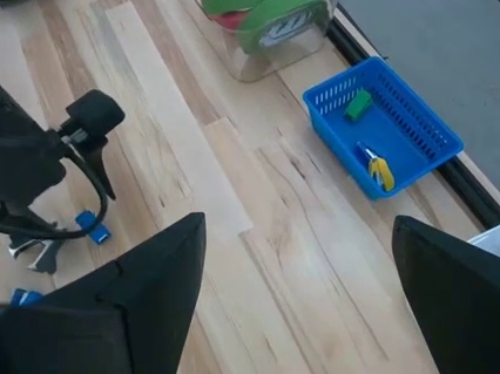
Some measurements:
Query: does the gripper need to shift left to line up with the blue basket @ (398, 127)
True or false?
Result: false
Query: how far forward along the gripper's axis is the blue basket relative to the finger tips
Result: 36.8cm
Query: how far ahead of the gripper tips is the tape @ (285, 14) along its axis
Result: 36.9cm
